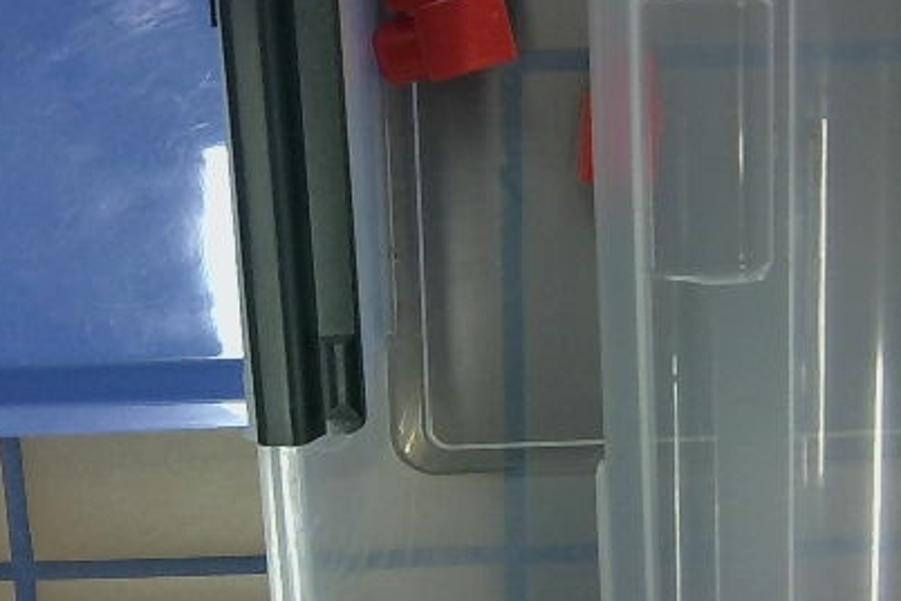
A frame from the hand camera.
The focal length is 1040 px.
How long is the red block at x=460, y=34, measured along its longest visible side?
2.2 inches
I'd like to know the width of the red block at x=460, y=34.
1.2 inches
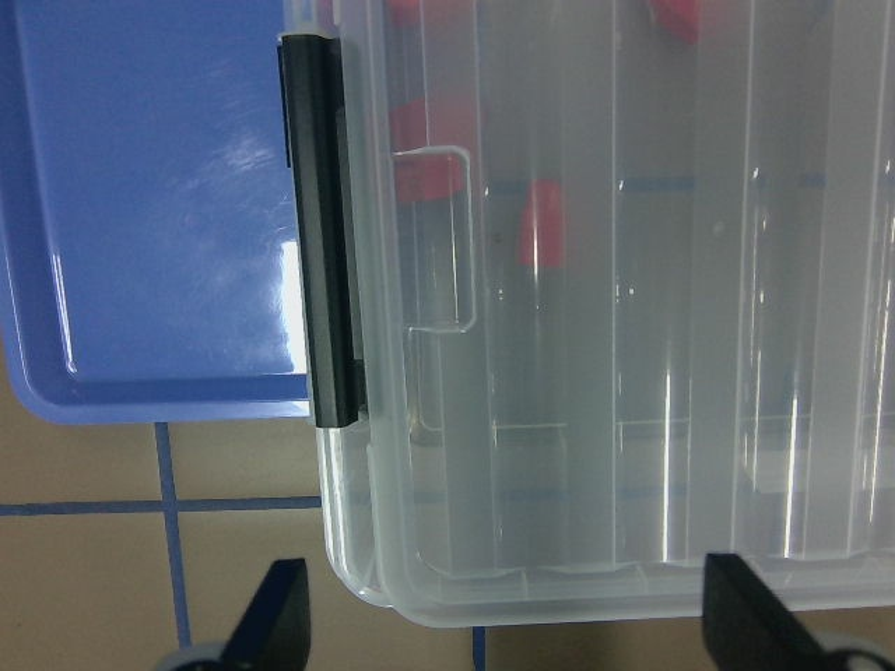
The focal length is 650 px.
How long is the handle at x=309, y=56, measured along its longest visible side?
6.8 inches
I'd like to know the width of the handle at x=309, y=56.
0.9 inches
